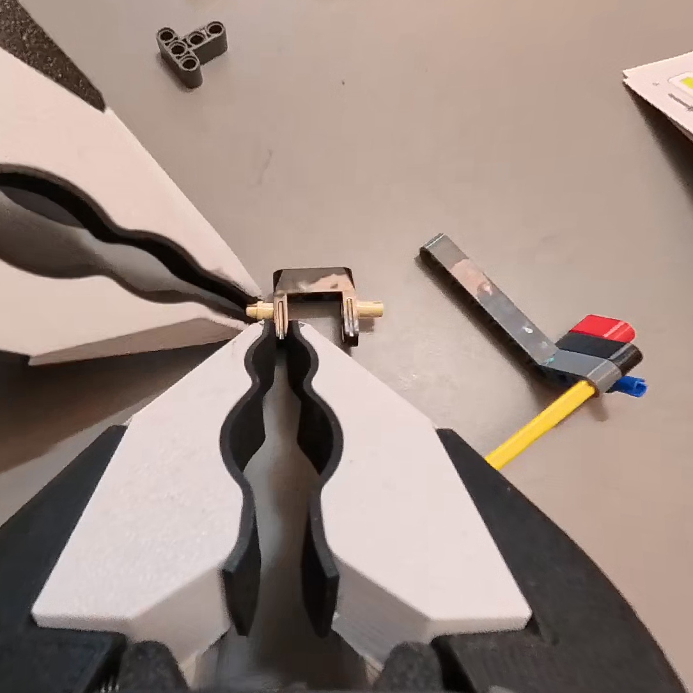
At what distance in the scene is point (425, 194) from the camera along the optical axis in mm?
181

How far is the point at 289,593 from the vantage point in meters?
0.134

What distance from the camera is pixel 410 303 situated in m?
0.167

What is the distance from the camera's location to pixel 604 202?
0.607 ft

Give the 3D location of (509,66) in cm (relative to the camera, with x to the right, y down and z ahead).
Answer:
(5.7, -10.0, 20.3)

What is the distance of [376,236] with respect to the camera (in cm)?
17.4

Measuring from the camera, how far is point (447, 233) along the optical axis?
0.177 metres

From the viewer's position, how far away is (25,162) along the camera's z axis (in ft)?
0.340

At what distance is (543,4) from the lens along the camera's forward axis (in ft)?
0.703

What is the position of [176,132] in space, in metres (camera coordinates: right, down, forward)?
(-0.062, -0.076, 0.182)

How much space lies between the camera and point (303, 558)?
130 mm

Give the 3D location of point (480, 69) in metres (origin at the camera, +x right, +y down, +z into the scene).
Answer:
(0.046, -0.099, 0.202)
